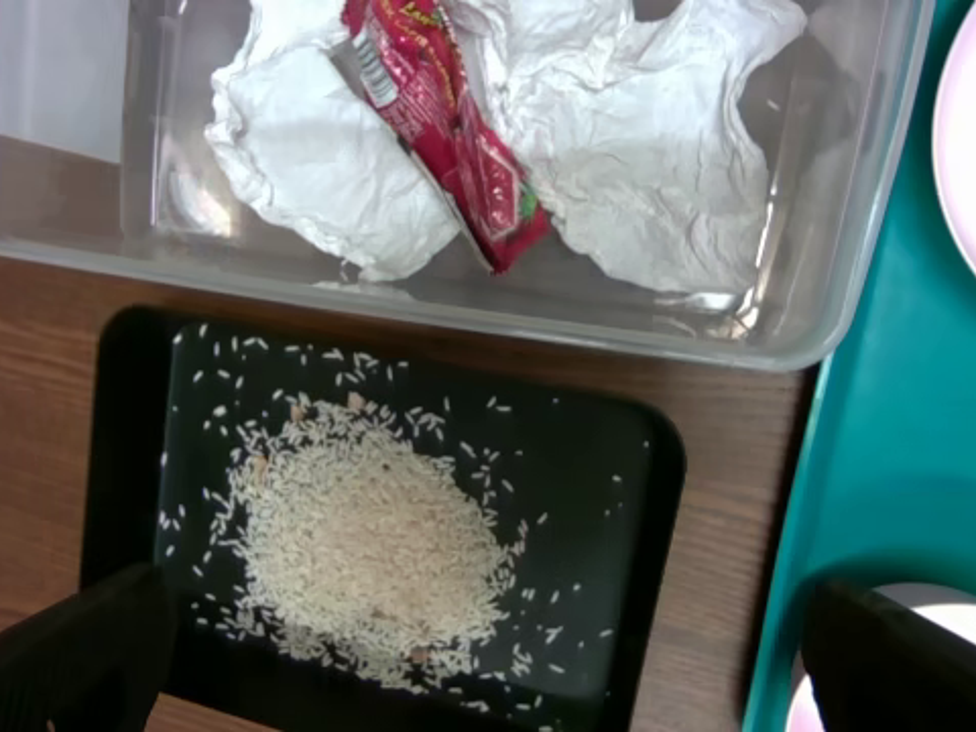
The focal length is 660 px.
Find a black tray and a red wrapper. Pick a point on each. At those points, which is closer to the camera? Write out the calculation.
Black tray: pixel (586, 438), depth ≈ 30.2 cm
Red wrapper: pixel (411, 62), depth ≈ 26.9 cm
Comparison: 26.9 < 30.2
Answer: red wrapper
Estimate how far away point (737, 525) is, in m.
0.295
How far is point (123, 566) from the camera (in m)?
0.344
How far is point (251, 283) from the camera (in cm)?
27.5
